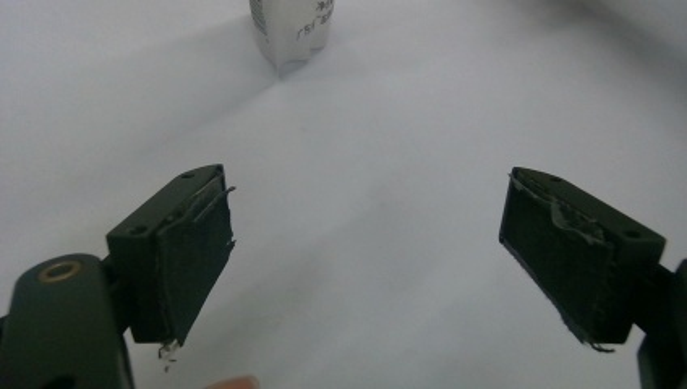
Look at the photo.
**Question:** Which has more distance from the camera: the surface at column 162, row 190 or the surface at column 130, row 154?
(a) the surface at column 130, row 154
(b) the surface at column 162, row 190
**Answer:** a

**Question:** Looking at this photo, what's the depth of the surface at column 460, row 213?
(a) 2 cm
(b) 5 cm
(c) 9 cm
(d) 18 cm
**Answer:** d

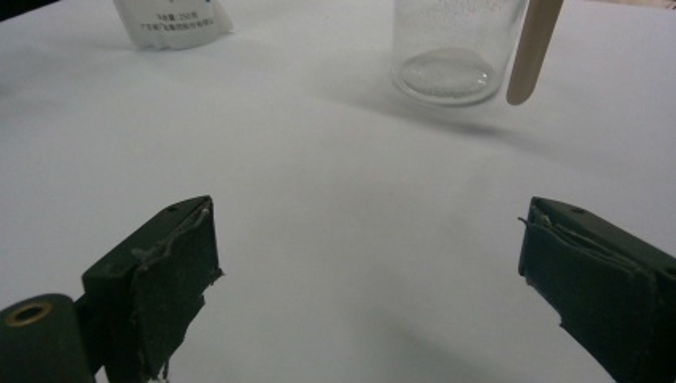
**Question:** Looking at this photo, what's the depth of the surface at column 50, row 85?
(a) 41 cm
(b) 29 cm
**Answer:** b

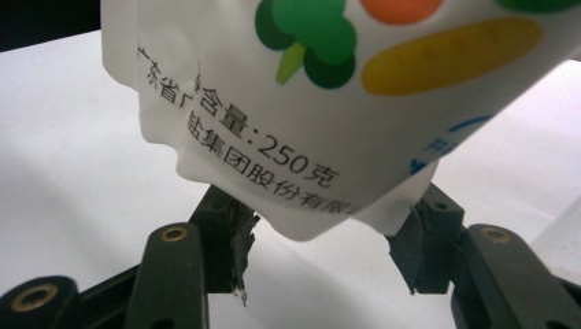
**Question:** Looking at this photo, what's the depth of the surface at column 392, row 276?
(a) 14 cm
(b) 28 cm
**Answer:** a

